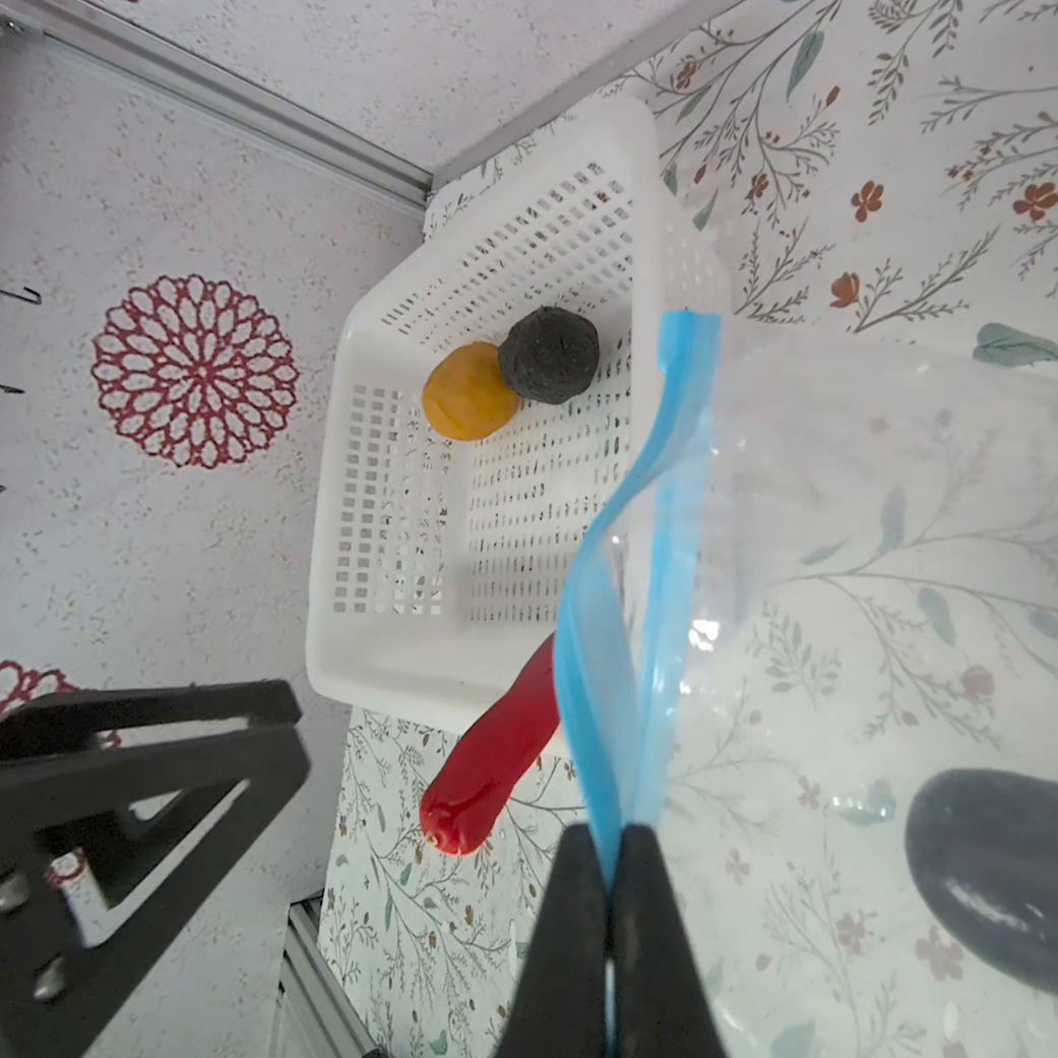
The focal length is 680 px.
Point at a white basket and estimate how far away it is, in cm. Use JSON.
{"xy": [445, 524], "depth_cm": 55.6}
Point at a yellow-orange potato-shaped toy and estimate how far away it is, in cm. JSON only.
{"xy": [472, 401], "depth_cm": 47.4}
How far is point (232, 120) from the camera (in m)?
0.648
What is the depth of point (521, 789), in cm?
44.8
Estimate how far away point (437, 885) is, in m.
0.505
